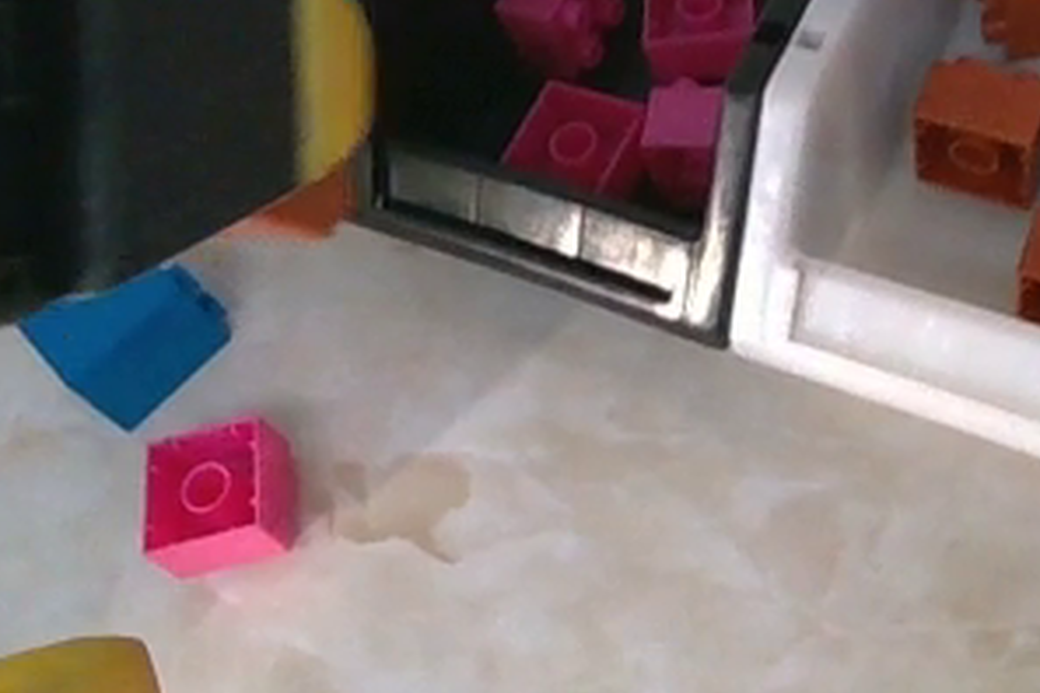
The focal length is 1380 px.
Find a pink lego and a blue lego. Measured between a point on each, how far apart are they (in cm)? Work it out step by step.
Pink lego: at (225, 484), depth: about 34.8 cm
Blue lego: at (124, 344), depth: about 37.2 cm
Gap in the image plane: about 4.8 cm
Depth gap = 37.2 - 34.8 = 2.4 cm
Straight-line distance = sqrt(gap in the image plane^2 + depth gap^2) = sqrt(4.8^2 + 2.4^2) = 5.4 cm
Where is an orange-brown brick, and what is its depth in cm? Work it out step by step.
Pixel: (978, 117)
Edges: (966, 190), (997, 67)
Apparent size = sqrt((997 - 966)^2 + (190 - 67)^2) = 127 px
Physical size: about 3.4 cm
Depth = focal length * physical size / apparent size = 1380 * 3.4 / 127 = 36.9 cm
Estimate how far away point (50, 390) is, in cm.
40.3
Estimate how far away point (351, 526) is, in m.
0.358
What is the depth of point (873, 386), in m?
0.316
